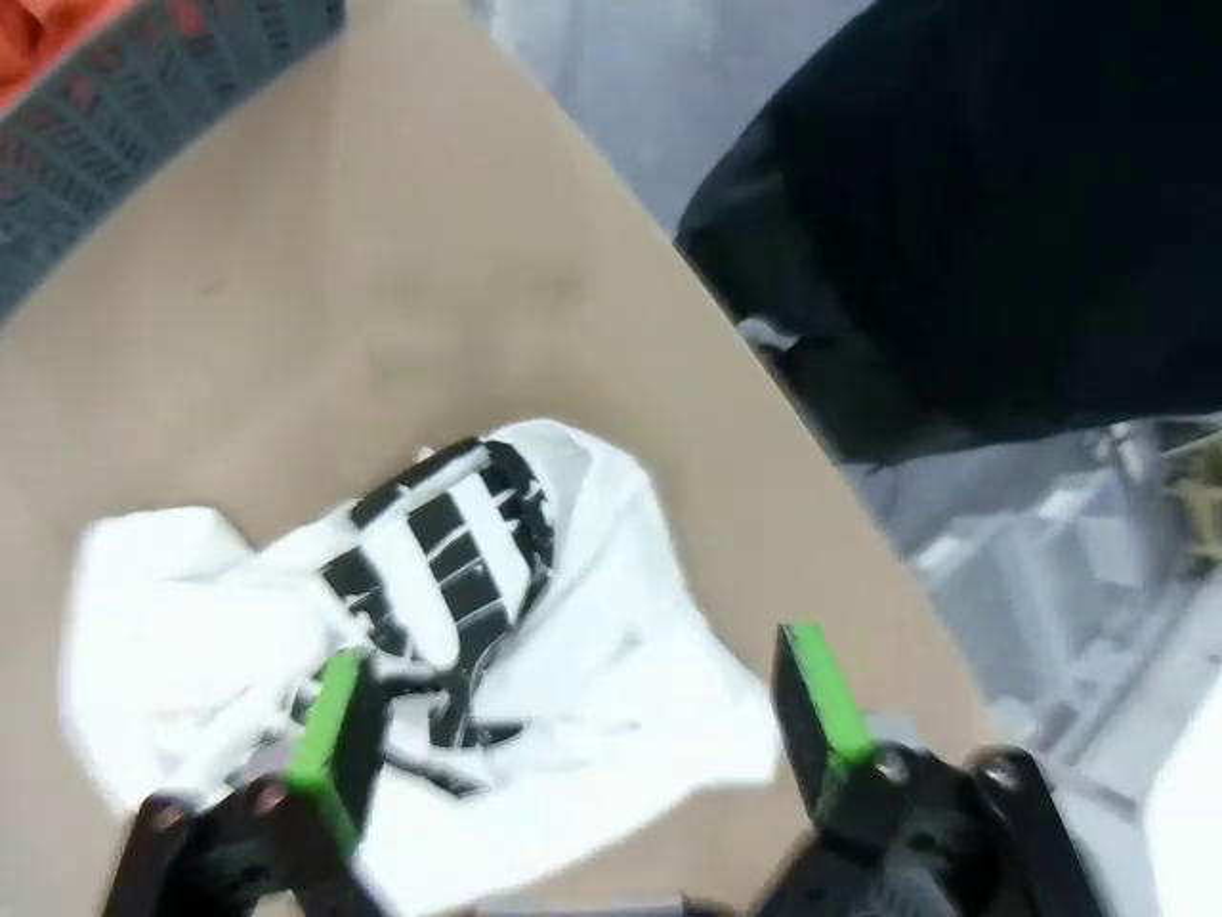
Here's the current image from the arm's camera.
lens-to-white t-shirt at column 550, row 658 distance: 26.9 cm
